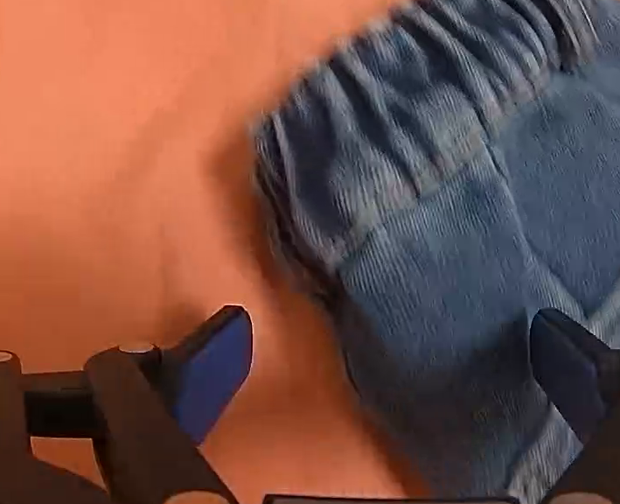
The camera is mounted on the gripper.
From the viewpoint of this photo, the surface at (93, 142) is 21.1 centimetres away.
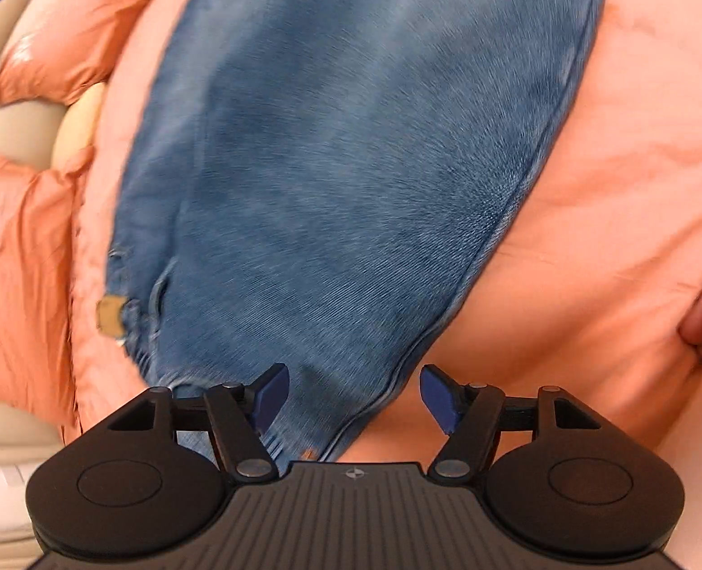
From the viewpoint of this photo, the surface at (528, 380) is 12.7 centimetres away.
